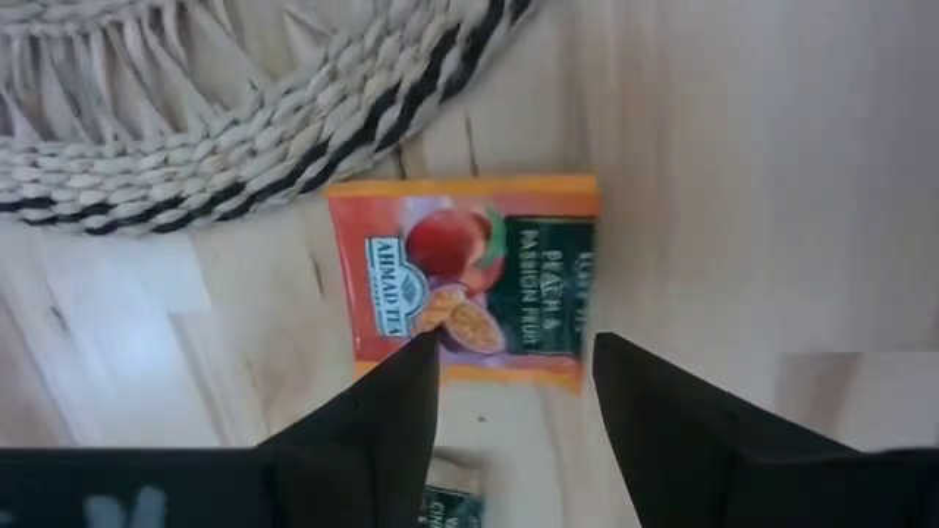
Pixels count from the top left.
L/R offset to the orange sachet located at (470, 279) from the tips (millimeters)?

left: 11

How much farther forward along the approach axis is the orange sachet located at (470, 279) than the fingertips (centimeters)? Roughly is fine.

2

